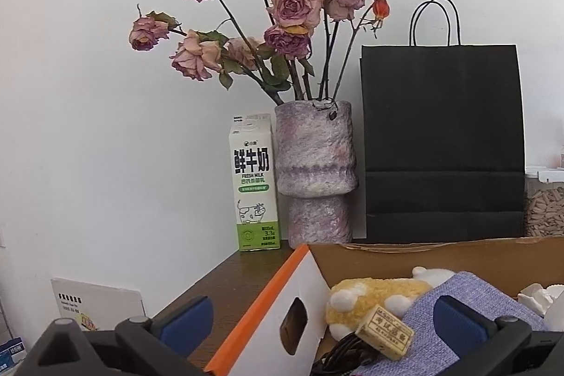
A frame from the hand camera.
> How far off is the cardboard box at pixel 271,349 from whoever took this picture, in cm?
Approximately 21 centimeters.
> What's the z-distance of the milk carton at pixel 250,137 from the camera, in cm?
Approximately 56 centimeters.
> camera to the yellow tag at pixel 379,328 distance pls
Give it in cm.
Approximately 19 centimeters.
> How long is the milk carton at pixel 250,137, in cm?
Approximately 23 centimeters.
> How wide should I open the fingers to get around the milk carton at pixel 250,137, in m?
Approximately 0.07 meters.
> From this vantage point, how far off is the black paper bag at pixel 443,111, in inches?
Approximately 19 inches.
